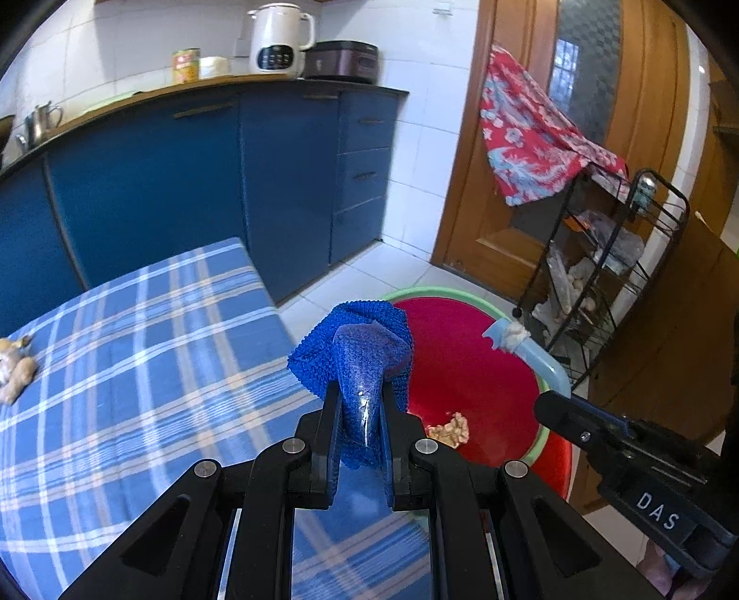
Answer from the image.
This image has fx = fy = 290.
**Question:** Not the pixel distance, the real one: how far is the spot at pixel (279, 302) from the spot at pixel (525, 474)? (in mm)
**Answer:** Roughly 1079 mm in a straight line.

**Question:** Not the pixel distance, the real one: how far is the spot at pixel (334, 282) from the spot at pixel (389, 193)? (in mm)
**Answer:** Roughly 519 mm in a straight line.

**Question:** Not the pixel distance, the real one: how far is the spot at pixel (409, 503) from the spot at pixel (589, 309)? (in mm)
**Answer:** Roughly 1030 mm in a straight line.

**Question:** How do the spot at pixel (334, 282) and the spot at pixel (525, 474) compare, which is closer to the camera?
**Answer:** It's the spot at pixel (525, 474).

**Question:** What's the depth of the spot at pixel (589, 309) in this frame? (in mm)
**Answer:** The spot at pixel (589, 309) sits about 777 mm away.

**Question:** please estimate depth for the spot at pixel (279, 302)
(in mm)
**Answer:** It's about 1067 mm away.

